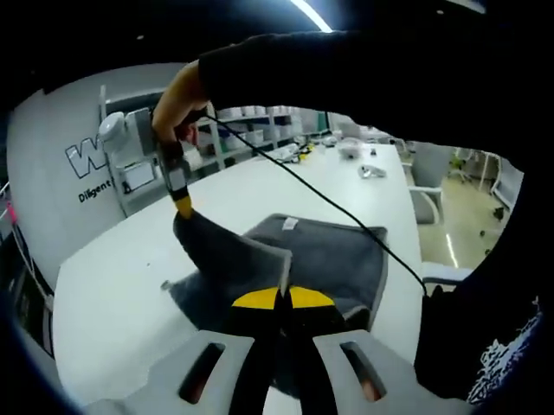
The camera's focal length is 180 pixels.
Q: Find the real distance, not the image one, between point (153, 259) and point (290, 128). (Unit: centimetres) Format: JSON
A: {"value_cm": 460.9}
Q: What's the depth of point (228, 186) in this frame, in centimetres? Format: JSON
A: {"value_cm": 90.5}
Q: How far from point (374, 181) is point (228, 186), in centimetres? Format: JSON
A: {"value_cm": 68.7}
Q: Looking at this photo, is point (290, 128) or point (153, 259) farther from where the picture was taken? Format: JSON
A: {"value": "point (290, 128)"}
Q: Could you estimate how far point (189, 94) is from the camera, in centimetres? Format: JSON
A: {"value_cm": 15.9}
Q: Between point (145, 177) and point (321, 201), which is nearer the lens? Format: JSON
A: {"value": "point (321, 201)"}
